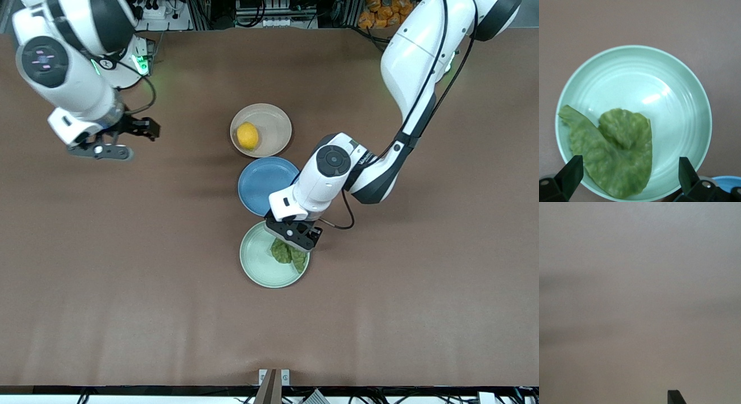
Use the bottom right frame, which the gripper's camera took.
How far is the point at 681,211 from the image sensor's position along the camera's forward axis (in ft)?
1.293

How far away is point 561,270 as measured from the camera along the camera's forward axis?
1.282 feet

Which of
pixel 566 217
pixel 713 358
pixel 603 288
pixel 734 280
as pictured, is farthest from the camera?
pixel 713 358

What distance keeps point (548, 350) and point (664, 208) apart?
34.1 centimetres

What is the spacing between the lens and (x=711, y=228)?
1.344ft

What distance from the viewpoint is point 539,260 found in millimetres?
380

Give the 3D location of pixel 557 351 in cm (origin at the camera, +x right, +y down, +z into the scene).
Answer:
(-16.6, 9.8, 43.7)

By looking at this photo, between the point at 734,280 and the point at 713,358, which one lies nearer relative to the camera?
the point at 734,280

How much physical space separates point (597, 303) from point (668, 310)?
137mm

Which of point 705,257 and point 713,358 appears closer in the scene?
point 705,257

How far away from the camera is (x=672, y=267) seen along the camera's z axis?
41.9cm

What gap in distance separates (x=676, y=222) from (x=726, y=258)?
0.115 m

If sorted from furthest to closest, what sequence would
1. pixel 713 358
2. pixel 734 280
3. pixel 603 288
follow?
pixel 713 358 > pixel 734 280 > pixel 603 288

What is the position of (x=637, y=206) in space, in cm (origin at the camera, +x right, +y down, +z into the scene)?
(-0.5, -16.0, 38.1)

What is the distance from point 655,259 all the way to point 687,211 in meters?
0.096

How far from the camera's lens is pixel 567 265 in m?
0.390

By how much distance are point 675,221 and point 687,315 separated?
6.97 inches

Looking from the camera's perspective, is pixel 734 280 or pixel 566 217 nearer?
pixel 566 217

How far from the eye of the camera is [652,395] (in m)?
0.495

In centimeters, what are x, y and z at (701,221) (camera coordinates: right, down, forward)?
(10.5, -14.0, 40.4)

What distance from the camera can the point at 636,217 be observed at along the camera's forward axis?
1.265 ft

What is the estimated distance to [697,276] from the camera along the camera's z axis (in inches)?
16.97

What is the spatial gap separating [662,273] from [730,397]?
1.098 feet
